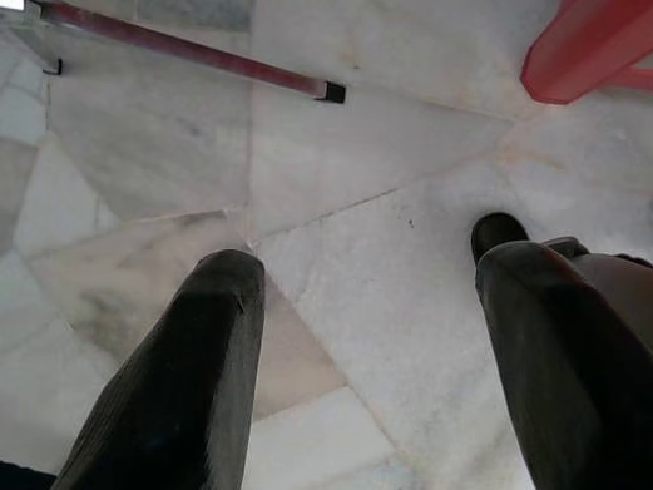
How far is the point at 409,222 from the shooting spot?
63.9cm

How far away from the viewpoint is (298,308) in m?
0.679

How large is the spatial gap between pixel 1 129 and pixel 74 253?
210mm

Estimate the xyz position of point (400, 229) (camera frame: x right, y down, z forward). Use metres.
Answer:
(0.095, -0.019, 0.642)

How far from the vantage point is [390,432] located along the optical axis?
67.6cm

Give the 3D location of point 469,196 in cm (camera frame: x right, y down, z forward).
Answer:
(17.8, -6.1, 62.3)

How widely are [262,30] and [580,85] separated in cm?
38.8

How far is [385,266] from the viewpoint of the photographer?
651 mm

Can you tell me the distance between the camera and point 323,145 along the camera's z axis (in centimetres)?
64.6

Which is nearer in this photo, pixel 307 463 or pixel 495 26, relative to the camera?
pixel 495 26

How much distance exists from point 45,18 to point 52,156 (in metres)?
0.390

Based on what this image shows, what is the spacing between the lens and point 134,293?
720mm

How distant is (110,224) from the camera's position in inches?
28.11

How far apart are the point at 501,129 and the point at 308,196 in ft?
0.833

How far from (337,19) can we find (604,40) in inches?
13.19

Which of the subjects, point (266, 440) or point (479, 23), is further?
point (266, 440)

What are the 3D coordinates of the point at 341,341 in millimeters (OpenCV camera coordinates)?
(21, 128, 673)

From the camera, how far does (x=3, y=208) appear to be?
29.56 inches

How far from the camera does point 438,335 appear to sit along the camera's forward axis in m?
0.648

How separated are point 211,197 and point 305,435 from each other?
34.8 centimetres
